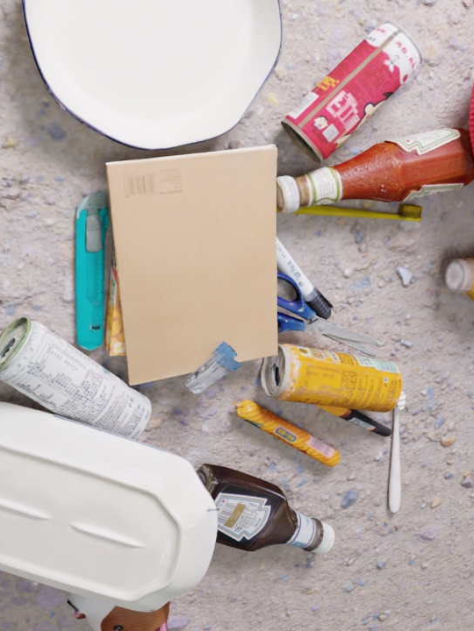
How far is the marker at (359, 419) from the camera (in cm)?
90.6
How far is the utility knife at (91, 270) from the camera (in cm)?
71.6
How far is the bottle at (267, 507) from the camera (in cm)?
89.2
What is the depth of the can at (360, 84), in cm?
72.9
